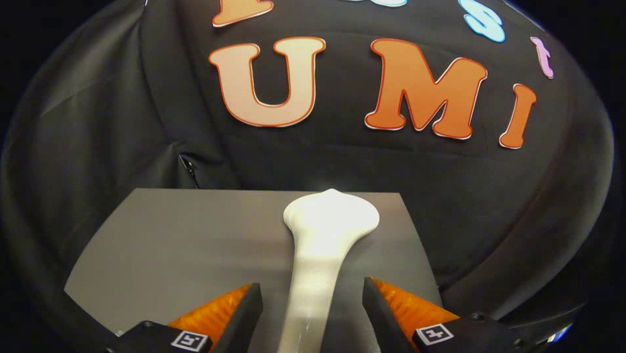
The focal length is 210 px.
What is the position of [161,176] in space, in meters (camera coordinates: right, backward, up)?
(-0.552, -0.628, 0.013)

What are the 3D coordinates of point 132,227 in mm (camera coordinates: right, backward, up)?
(-279, -226, -81)

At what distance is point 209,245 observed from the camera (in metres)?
0.209

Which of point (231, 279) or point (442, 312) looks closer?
point (442, 312)

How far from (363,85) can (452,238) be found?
0.821 m

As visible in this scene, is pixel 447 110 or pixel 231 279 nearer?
pixel 231 279

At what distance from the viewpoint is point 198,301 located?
0.480 feet

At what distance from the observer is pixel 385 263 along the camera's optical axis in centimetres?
19.9

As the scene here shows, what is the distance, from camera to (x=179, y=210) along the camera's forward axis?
26.3 centimetres

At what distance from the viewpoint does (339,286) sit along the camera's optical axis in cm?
17.7

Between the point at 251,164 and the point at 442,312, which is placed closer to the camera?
the point at 442,312

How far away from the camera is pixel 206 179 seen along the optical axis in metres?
0.823

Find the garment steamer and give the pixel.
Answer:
(314, 282)

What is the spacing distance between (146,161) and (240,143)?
36.4 centimetres

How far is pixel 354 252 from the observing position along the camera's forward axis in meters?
0.215

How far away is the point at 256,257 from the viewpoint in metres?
0.200

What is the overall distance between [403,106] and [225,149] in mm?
662

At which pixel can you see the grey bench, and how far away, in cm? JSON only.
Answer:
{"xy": [166, 244], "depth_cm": 20.7}

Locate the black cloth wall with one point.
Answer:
(100, 125)

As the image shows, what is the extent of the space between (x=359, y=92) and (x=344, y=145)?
0.675 feet
